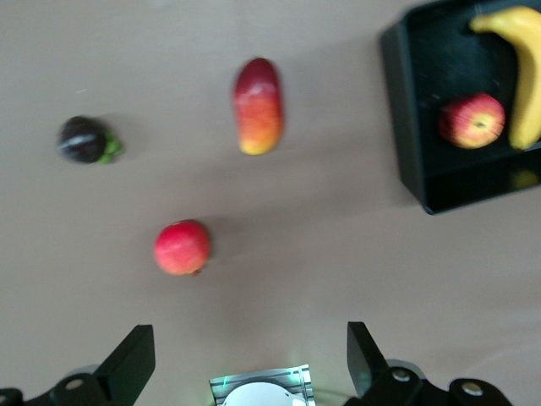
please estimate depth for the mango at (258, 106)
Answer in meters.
0.401m.
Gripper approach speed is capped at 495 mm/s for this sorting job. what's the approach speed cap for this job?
It's capped at 495 mm/s.
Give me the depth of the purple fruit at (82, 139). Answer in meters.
0.411m.
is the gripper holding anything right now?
No, there's nothing between the fingers.
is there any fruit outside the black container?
Yes, on the pale surface.
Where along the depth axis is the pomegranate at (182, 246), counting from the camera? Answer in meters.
0.461m.
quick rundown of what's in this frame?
A wrist-camera view of a pale surface with a few loose pieces of produce, a black bin holding a banana and an apple, and black gripper fingers at the bottom edge.
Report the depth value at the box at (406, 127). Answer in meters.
0.411m.
